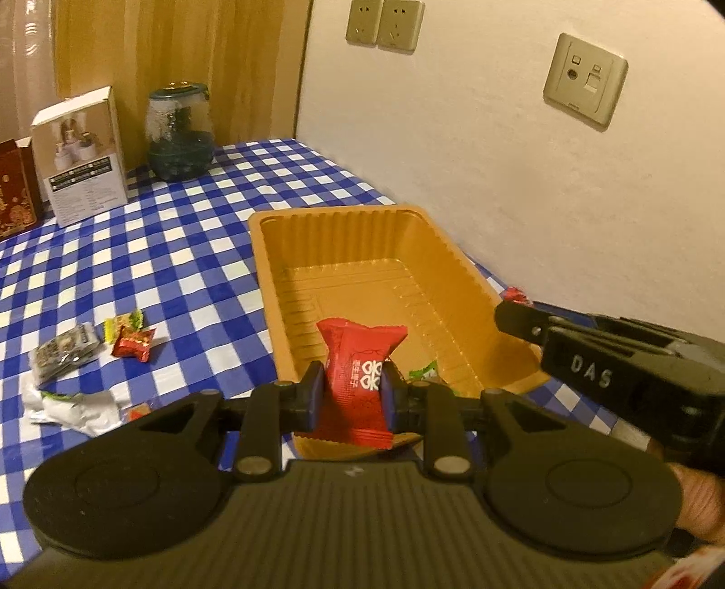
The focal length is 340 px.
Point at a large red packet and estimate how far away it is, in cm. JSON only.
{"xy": [358, 376], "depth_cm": 14.4}
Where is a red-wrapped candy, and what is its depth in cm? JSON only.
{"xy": [134, 345], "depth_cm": 26.0}
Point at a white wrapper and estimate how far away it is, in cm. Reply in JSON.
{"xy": [75, 406], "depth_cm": 19.8}
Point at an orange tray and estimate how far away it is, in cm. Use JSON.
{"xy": [453, 254], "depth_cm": 35.0}
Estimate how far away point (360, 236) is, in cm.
40.1
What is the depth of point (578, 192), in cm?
30.7
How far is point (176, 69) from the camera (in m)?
0.46
